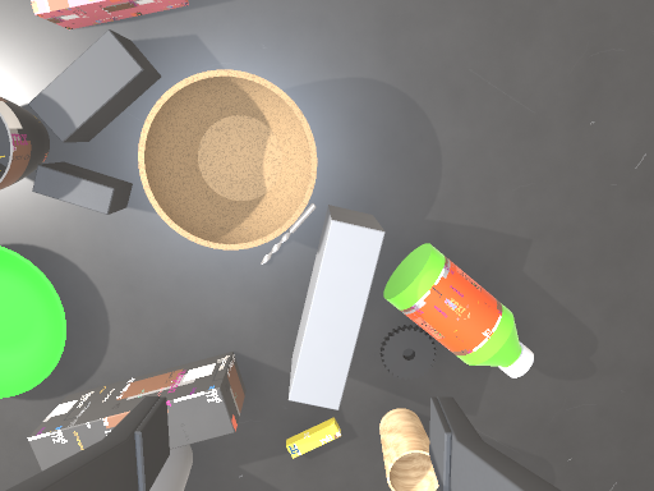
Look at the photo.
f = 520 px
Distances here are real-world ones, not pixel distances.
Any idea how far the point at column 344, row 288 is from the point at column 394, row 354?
About 0.127m.

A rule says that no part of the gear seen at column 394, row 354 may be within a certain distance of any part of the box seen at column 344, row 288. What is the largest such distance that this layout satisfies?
About 0.038m.

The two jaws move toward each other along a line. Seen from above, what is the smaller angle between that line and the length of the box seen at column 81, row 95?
About 39°.

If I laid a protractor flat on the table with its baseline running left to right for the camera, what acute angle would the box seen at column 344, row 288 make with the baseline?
About 77°.

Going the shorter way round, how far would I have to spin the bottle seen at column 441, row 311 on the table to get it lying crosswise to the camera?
About 40°.

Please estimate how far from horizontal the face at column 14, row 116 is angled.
About 84°.

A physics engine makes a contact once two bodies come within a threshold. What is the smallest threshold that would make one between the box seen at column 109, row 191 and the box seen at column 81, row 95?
About 0.023m.

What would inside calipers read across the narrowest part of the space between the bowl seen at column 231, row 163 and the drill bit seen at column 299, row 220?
About 0.028m.

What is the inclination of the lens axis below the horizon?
About 78°.

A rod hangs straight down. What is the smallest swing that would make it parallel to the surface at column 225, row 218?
About 25°.

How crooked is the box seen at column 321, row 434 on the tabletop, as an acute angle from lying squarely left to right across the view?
About 27°.

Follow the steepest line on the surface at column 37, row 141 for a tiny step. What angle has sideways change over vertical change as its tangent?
About 11°.

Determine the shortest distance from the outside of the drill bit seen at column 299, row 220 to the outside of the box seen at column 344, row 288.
About 0.010m.

